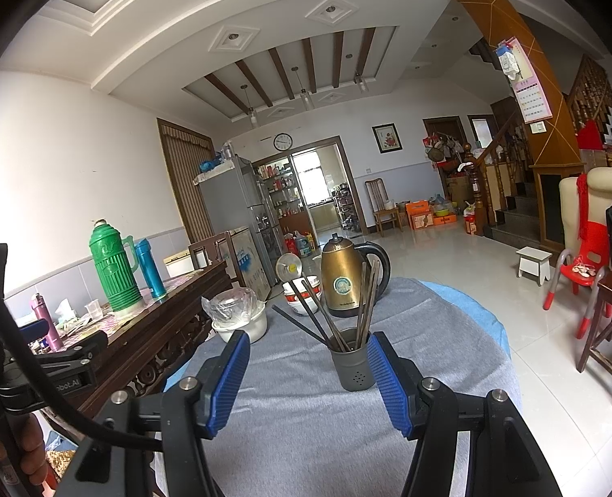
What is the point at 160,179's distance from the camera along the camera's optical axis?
2355 mm

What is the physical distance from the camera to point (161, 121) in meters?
2.498

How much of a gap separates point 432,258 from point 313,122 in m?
3.534

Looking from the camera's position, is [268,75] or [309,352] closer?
[309,352]

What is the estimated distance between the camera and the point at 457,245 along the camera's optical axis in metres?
2.721

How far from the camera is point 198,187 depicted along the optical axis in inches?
124.08

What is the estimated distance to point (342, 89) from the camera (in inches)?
147.78

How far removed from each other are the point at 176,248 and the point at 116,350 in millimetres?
2145

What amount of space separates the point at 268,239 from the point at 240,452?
3.260m

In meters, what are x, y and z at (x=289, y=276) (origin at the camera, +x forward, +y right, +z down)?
(2.898, -0.196, 0.324)

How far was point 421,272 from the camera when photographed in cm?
234.1

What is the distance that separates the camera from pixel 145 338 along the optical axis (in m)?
0.580

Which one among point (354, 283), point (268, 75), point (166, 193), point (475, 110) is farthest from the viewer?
point (475, 110)

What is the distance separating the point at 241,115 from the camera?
3.898 meters

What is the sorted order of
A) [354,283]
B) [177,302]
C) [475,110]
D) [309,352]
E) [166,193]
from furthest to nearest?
[475,110], [166,193], [177,302], [354,283], [309,352]

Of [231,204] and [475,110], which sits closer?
[231,204]

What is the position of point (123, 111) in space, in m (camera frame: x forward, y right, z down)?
(1.783, -1.882, -1.487)

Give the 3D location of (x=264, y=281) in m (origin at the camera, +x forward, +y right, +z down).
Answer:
(2.942, -0.503, 0.393)

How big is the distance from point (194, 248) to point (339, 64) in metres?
3.153

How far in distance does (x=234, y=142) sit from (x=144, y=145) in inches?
110.60

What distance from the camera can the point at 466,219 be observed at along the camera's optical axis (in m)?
2.995

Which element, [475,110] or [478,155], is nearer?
[478,155]

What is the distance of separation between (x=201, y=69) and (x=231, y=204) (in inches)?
70.74
